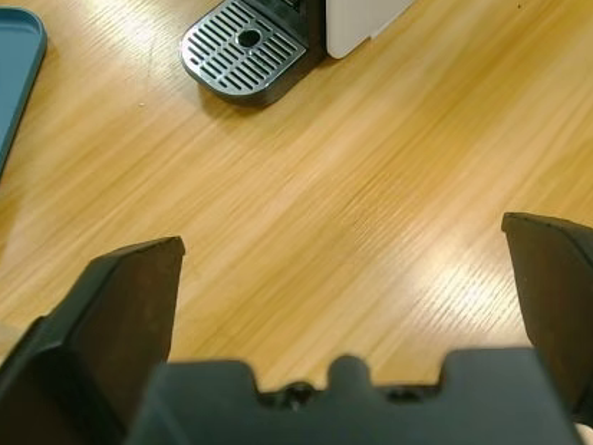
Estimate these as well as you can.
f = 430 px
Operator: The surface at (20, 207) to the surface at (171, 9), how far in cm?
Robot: About 21.0 centimeters.
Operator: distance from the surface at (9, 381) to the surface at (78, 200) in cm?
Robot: About 29.7 centimeters.
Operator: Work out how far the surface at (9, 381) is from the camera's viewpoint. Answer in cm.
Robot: About 6.9 centimeters.
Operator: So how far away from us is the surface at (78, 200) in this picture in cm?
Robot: About 33.9 centimeters.
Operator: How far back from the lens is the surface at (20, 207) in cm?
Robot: About 34.0 centimeters.
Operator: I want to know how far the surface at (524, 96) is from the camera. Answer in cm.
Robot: About 35.2 centimeters.
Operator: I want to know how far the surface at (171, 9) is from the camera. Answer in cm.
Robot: About 40.7 centimeters.
